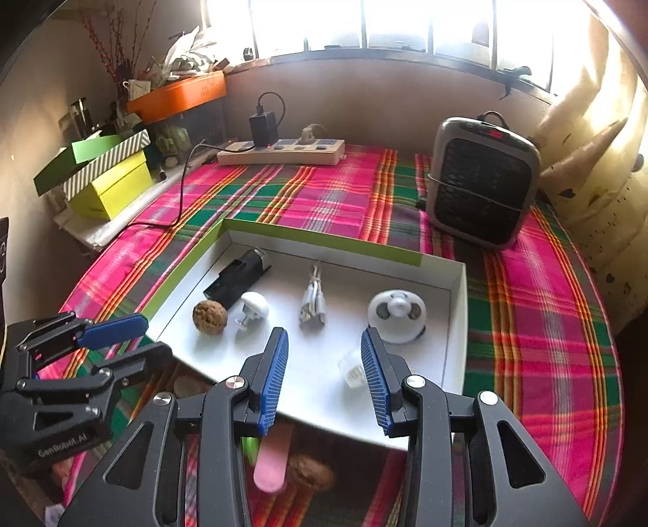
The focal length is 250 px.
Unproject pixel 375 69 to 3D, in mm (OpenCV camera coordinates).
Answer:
(110, -419, 381)

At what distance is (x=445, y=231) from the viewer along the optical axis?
258 mm

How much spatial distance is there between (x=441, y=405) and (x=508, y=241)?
0.756ft

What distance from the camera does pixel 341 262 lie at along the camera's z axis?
0.760ft

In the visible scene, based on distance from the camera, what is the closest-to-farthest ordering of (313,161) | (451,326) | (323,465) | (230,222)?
(323,465), (451,326), (230,222), (313,161)

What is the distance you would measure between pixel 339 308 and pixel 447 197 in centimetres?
15.9

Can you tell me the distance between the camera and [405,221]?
281 millimetres

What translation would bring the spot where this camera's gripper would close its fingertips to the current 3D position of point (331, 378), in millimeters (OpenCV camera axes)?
(6, 38, 35)

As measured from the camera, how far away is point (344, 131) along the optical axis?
503mm

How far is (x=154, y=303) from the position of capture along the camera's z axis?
18.0 cm

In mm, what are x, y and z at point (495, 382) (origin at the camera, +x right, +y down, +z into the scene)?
(135, 86, 146)

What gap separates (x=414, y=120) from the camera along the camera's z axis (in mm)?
425

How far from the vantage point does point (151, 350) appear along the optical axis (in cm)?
11.5

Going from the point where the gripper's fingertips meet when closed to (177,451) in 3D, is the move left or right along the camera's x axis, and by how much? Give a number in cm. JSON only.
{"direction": "left", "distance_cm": 4.6}

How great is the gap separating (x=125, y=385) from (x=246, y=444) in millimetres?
75

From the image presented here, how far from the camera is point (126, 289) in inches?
9.35

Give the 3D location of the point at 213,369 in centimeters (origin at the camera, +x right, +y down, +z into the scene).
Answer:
(-8.4, 7.6, 17.1)

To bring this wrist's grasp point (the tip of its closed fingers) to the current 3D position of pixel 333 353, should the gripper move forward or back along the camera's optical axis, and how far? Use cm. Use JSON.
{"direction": "forward", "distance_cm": 4.8}

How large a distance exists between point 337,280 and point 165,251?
226 millimetres

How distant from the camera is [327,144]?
41.1 cm

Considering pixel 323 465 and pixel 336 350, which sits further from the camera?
pixel 336 350

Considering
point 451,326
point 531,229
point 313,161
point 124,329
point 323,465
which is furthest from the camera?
point 313,161

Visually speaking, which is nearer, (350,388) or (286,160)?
(350,388)

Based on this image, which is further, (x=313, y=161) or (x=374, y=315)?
(x=313, y=161)

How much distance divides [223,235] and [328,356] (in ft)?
0.558

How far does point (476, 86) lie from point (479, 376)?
1.671 feet

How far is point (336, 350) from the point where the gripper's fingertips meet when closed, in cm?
5.5
